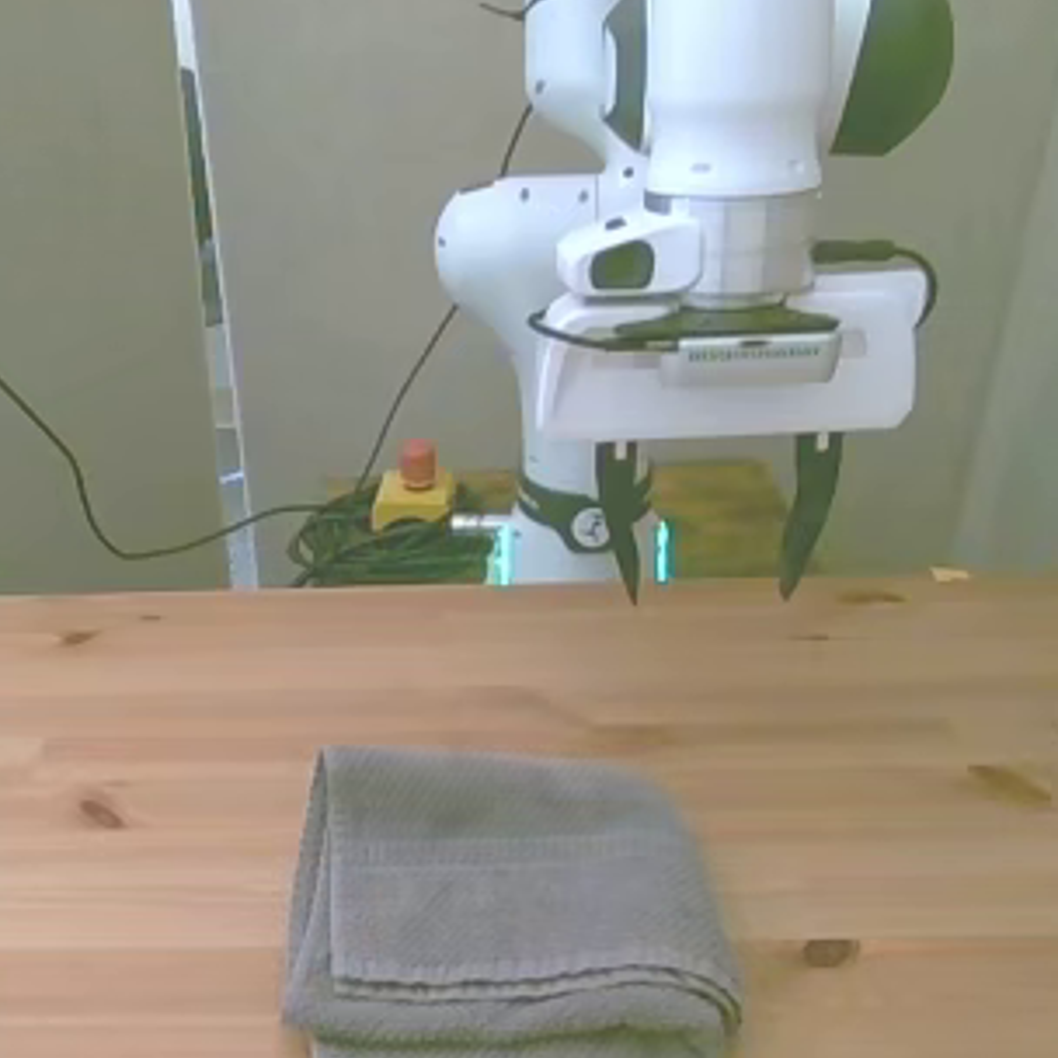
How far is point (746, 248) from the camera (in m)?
0.659
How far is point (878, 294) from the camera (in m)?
0.693
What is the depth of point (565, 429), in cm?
72.8
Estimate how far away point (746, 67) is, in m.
0.623
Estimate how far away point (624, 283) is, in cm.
67.9
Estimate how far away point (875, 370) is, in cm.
71.0
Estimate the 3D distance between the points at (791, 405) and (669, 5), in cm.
20.4
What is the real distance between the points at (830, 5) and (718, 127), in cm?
7.0
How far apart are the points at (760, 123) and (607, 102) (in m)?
0.108
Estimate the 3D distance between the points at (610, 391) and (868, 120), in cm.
19.4
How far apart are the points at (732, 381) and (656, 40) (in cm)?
16.8
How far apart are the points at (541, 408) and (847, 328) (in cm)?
15.9
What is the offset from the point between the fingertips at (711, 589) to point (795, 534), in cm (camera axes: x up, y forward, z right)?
2.9, -2.8, 3.9
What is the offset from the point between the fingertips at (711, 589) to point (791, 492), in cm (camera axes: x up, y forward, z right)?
5.1, -3.2, 3.6
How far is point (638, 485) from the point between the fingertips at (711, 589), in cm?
8.2
